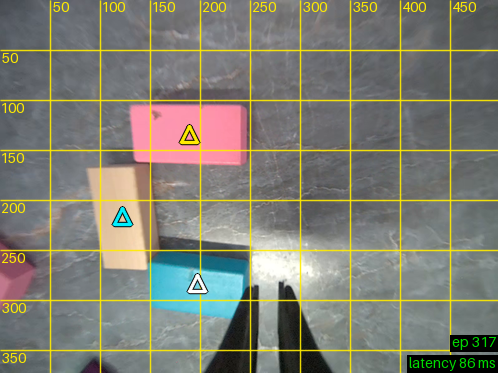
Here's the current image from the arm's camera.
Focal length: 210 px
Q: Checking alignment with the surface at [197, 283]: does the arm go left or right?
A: left
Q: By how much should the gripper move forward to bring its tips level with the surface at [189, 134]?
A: 4.6 centimeters
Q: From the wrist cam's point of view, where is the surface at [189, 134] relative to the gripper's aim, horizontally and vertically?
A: left: 4.0 centimeters, then up: 6.0 centimeters
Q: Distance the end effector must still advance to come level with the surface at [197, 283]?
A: 2.4 centimeters
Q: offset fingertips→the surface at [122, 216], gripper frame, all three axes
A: left: 8.4 centimeters, then up: 1.6 centimeters, then forward: 3.8 centimeters
